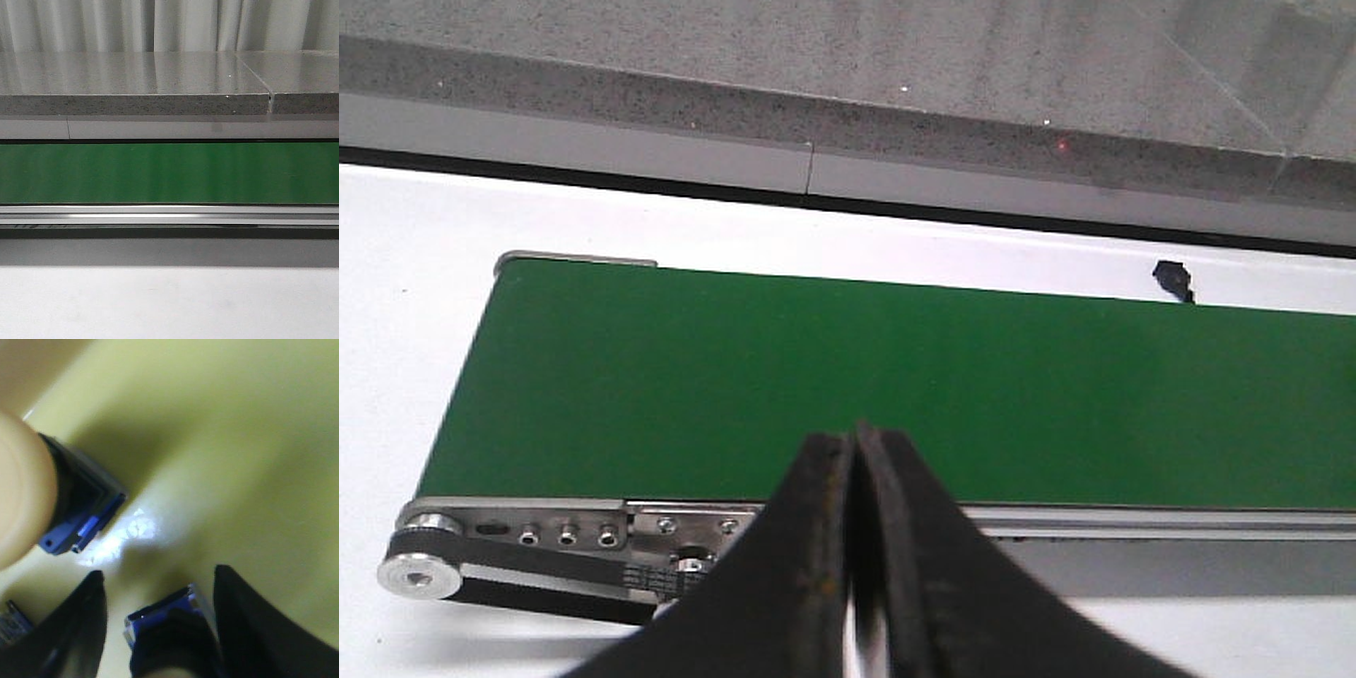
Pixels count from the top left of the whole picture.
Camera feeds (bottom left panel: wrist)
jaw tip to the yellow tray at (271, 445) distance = 74mm.
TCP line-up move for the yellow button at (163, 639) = Left: 1mm and down: 9mm.
